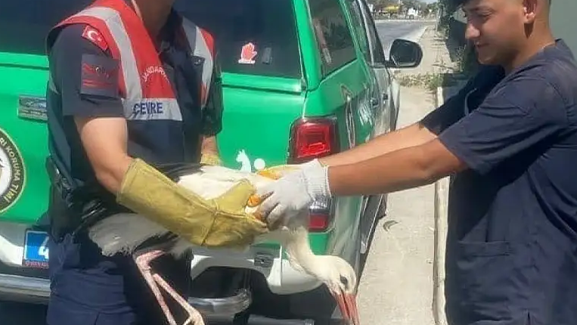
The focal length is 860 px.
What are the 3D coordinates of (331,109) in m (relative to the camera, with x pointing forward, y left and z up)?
(3.73, -0.19, 0.23)

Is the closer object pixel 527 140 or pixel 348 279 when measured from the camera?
pixel 527 140

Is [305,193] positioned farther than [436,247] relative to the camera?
No

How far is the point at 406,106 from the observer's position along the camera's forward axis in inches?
570

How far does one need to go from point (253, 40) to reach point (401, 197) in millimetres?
4935

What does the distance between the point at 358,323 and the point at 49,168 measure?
108cm

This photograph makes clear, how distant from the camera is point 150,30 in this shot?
2.65m

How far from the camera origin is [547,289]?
2.34 metres

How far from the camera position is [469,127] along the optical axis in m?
2.25

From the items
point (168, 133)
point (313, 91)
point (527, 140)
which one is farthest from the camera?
point (313, 91)

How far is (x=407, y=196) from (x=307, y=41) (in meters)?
4.99

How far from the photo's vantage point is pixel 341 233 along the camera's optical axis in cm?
396

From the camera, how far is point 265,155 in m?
3.57

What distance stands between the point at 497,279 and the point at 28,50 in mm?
2404

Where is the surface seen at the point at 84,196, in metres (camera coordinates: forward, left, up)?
(2.55, 0.60, -0.10)

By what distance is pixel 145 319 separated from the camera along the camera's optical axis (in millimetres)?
2760

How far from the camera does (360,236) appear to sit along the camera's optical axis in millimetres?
4803

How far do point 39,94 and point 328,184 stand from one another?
1700mm

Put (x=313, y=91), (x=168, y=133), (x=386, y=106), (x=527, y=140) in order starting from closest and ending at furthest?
1. (x=527, y=140)
2. (x=168, y=133)
3. (x=313, y=91)
4. (x=386, y=106)

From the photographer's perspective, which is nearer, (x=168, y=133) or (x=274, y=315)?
(x=168, y=133)

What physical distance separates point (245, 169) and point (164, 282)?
3.72ft

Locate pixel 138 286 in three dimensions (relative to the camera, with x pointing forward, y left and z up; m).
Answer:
(2.69, 0.47, -0.39)

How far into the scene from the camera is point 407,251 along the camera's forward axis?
6.73m
